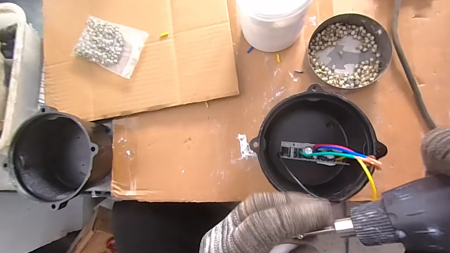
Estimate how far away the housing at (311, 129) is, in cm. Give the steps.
Opposite edges: (265, 116), (367, 183)
Real span ≈ 15.7 cm
Span in the image = √((367 - 265)² + (183 - 116)²) = 122 px
Focal length ≈ 230 px
Distance = focal length × real span / span in the image = 230 × 15.7 / 122 = 29.6 cm
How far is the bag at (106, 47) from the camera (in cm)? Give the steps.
Opposite edges: (82, 31), (139, 57)
Real span ≈ 10.5 cm
Span in the image = √((139 - 82)² + (57 - 31)²) = 63 px
Distance = focal length × real span / span in the image = 230 × 10.5 / 63 = 38.3 cm
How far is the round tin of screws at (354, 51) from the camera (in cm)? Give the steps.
Opposite edges: (307, 51), (392, 51)
Real span ≈ 12.1 cm
Span in the image = 392 - 307 = 85 px
Distance = focal length × real span / span in the image = 230 × 12.1 / 85 = 32.7 cm
